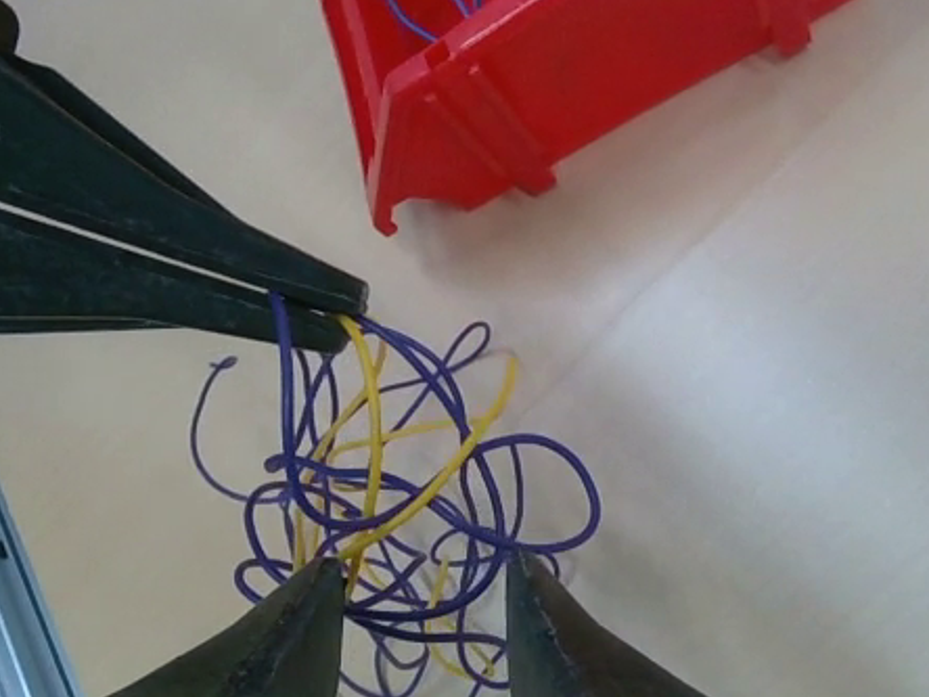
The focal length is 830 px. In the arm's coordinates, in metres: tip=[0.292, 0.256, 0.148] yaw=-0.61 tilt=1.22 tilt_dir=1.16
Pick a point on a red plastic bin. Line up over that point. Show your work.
Red plastic bin: pixel (570, 49)
Going straight down, the gripper lands at: (624, 627)
Offset right in the image ~ 0.015 m (as if seen from straight overhead; perspective puts the point's pixel left of the landing spot)
Offset up in the image ~ 0.160 m
Image right, in the arm's axes = (cos(yaw), sin(yaw)) = (cos(-0.61), sin(-0.61)) = (0.820, -0.573)
Image up, in the arm's axes = (-sin(yaw), cos(yaw)) = (0.573, 0.820)
Move = offset right * image right + offset up * image up = 0.015 * (0.820, -0.573) + 0.160 * (0.573, 0.820) = (0.104, 0.123) m
New position = tip + move = (0.292, 0.256) + (0.104, 0.123) = (0.396, 0.379) m
Distance to move = sqrt(0.104**2 + 0.123**2) = 0.161 m
Lined up to begin with (within 0.02 m)? 0.161 >= 0.02, so no
